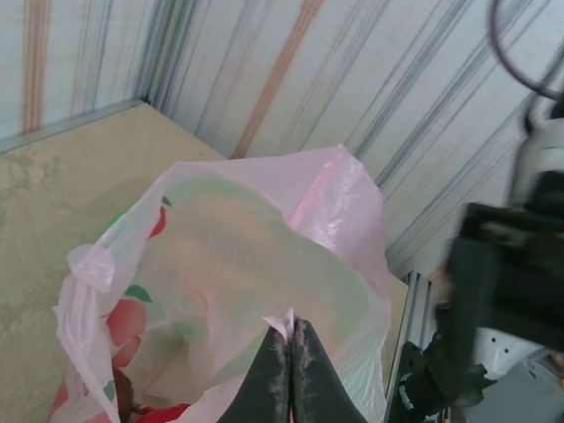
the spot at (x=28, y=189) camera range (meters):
0.582
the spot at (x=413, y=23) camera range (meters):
0.662
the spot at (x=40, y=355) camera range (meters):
0.436
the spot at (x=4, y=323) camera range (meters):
0.442
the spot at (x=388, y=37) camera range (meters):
0.688
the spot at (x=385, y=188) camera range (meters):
0.817
